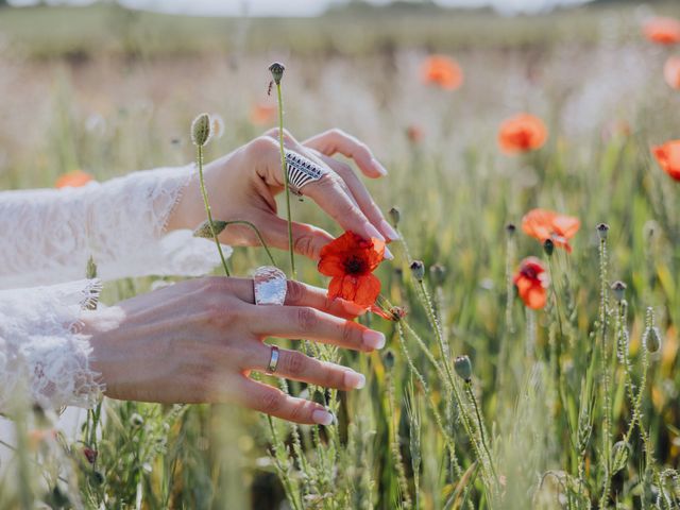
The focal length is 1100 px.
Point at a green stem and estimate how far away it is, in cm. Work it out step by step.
Position in the image: (285, 173)
Edges: (276, 84), (293, 277)
Size in the image = √((293 − 276)² + (277 − 84)²) = 194 px
Physical size ≈ 10.7 cm
Distance from the camera = focal length × physical size / size in the image = 1100 × 10.7 / 194 = 60.7 cm
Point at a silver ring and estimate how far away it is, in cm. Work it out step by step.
Position in the image: (301, 171)
Edges: (286, 151), (311, 182)
Size in the image = √((311 − 286)² + (182 − 151)²) = 40 px
Physical size ≈ 2.4 cm
Distance from the camera = focal length × physical size / size in the image = 1100 × 2.4 / 40 = 66.0 cm
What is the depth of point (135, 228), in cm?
83.5
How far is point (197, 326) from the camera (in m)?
0.60
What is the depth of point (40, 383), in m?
0.61
